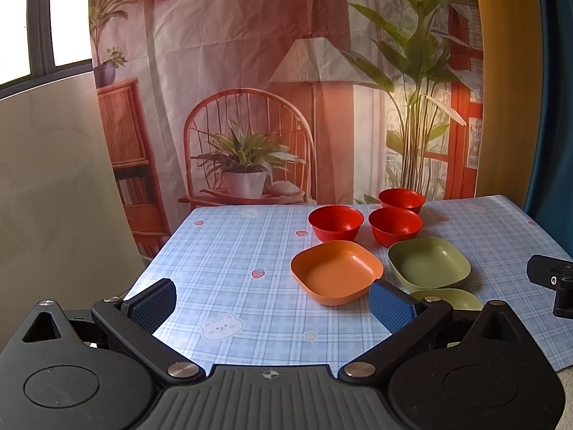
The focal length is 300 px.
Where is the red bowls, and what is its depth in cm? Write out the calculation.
Position in the image: (335, 222)
Opposite edges: (310, 224), (362, 222)
Size in the image = √((362 - 310)² + (224 - 222)²) = 52 px
Physical size ≈ 11.0 cm
Distance = focal length · physical size / size in the image = 300 · 11.0 / 52 = 63.5 cm
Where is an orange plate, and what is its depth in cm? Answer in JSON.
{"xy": [336, 272], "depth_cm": 50.9}
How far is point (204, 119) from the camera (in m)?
0.822
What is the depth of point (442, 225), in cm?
61.0
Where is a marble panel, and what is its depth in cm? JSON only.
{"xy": [28, 188], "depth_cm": 80.6}
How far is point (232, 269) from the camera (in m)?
0.558
